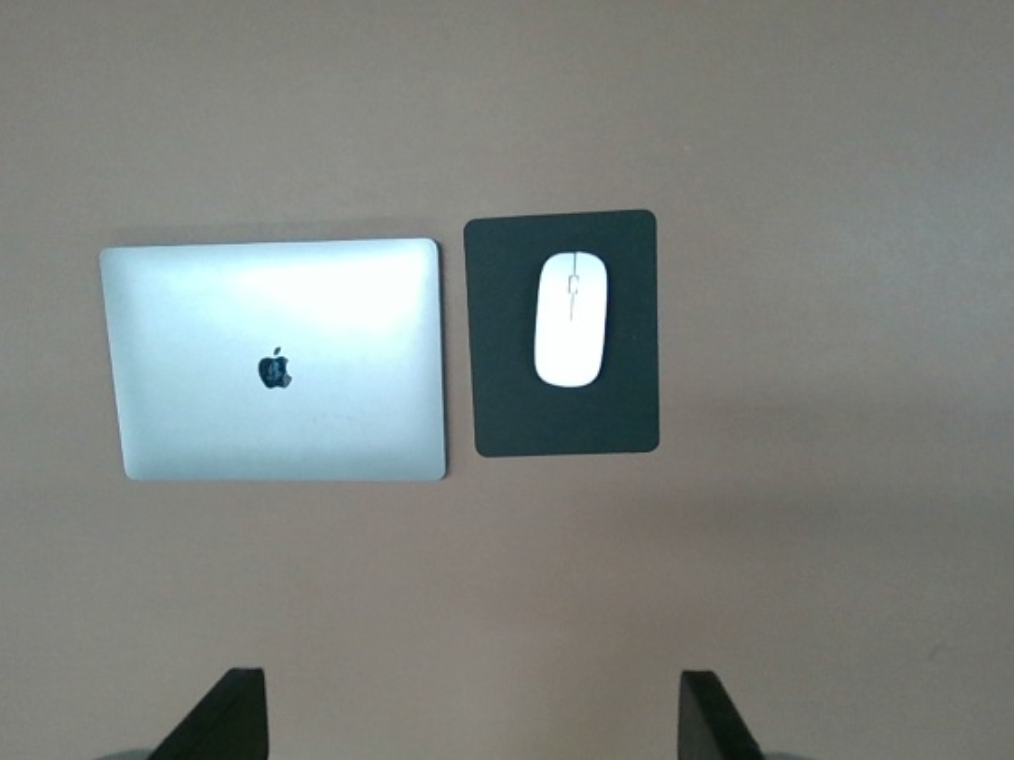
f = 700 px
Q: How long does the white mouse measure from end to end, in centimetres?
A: 11.5
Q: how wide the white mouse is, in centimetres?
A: 5.9
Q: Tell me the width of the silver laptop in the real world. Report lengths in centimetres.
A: 21.1
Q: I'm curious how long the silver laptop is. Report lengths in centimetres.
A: 30.5
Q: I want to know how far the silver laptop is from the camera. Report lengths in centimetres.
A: 62.7
